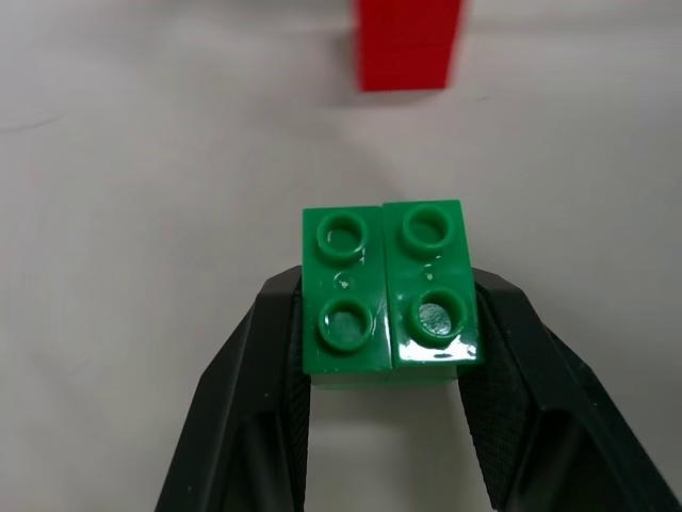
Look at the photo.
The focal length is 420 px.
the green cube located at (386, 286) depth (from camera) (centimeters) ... 7.8
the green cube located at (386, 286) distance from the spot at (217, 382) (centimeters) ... 3.4
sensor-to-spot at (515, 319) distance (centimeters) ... 7.1
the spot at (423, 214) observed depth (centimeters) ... 8.4
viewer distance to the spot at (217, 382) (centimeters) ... 6.5
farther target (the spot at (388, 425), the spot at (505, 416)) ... spot at (388, 425)
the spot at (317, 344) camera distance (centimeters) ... 7.5
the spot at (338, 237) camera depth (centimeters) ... 8.4
